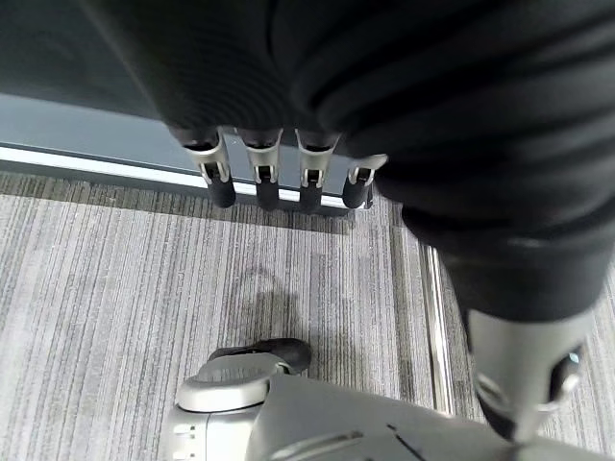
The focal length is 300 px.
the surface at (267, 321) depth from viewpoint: 57.0cm
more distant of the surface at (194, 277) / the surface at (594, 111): the surface at (194, 277)
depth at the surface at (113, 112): 44.9cm
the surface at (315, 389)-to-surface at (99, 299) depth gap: 31.4cm
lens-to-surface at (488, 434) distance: 12.3cm
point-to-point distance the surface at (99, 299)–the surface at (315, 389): 48.7cm
